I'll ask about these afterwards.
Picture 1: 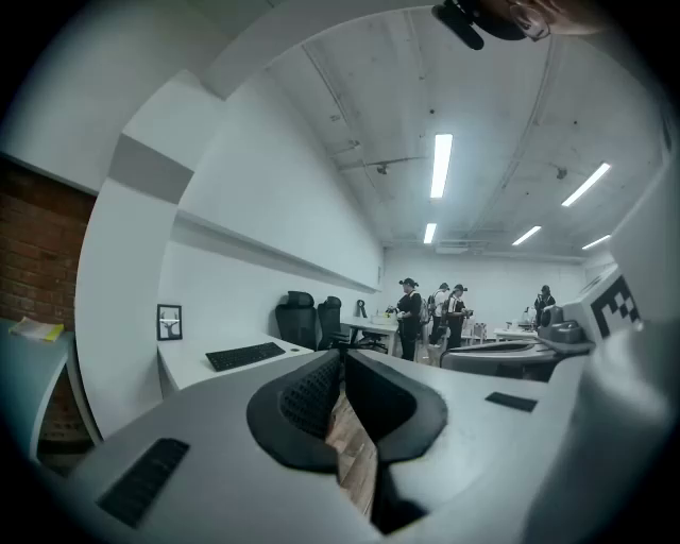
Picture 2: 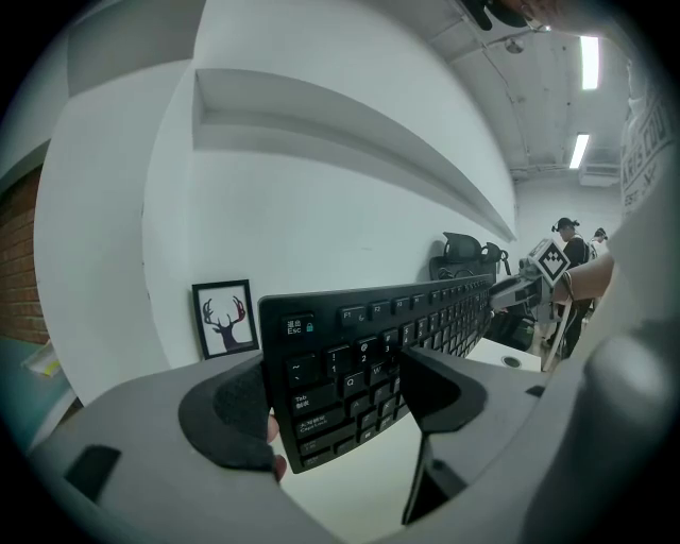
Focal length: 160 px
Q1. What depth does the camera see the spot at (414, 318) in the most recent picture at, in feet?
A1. around 0.4 feet

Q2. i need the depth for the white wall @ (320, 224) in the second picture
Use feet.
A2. around 1.6 feet

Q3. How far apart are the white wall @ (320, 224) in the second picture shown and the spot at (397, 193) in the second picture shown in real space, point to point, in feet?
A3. around 1.3 feet

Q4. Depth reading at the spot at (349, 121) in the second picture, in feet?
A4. around 1.4 feet

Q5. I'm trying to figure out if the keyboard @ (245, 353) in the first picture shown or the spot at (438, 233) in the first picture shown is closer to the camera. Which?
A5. the keyboard @ (245, 353) in the first picture shown

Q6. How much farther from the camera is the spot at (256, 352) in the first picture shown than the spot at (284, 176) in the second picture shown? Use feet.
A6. 1.1 feet

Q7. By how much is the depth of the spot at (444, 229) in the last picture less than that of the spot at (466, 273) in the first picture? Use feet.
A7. 10.4 feet

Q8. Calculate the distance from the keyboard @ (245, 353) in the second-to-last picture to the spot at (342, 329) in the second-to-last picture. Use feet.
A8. around 5.8 feet

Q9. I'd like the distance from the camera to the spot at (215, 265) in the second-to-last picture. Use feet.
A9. around 3.0 feet

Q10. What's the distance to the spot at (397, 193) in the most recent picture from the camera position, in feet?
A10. around 2.1 feet

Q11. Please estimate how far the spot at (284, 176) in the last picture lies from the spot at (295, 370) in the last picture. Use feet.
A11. around 1.6 feet

